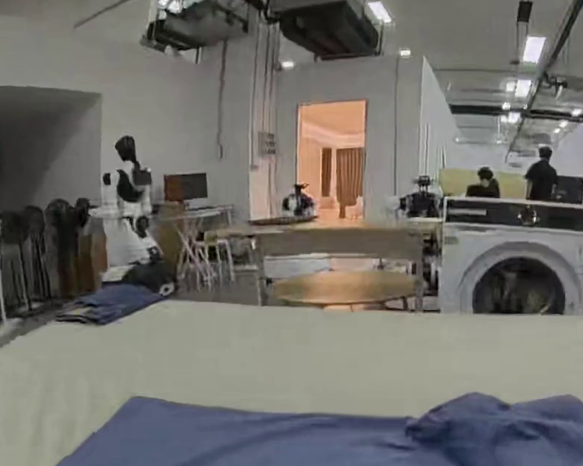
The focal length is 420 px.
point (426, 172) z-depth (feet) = 22.1
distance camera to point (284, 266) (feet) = 13.4
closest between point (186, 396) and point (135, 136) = point (186, 396)
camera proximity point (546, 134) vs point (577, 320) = point (577, 320)
